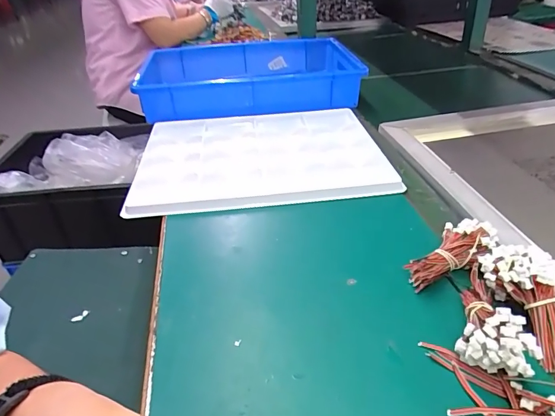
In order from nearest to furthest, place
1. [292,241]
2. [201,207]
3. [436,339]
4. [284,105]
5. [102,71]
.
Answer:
[436,339] → [292,241] → [201,207] → [284,105] → [102,71]

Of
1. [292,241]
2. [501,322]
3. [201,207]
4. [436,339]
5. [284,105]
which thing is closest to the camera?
[501,322]

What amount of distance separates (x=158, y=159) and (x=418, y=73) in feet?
2.324

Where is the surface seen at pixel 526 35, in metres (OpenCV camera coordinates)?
(0.762, -0.528, 1.249)

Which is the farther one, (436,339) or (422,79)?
(422,79)

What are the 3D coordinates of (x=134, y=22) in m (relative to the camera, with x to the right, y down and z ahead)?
(-0.442, -0.577, 1.266)

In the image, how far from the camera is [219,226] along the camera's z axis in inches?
19.38

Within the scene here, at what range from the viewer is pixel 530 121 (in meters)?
0.714

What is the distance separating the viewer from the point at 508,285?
346 millimetres

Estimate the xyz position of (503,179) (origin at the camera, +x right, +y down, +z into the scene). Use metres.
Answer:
(0.321, -0.040, 0.581)

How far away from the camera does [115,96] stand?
1292 millimetres

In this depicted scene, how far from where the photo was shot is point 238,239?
1.538ft

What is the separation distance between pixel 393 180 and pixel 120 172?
0.805 m

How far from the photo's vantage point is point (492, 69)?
1.009 meters

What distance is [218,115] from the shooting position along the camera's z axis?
0.778 meters

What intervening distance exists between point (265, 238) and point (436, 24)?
1336 millimetres

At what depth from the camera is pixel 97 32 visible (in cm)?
131.6

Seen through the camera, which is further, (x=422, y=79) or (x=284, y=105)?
(x=422, y=79)

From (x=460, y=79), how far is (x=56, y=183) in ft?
3.551

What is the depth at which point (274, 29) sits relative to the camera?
4.665ft

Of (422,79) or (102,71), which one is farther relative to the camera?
(102,71)

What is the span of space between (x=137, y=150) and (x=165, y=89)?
54.8 centimetres

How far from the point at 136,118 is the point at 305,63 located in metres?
0.722
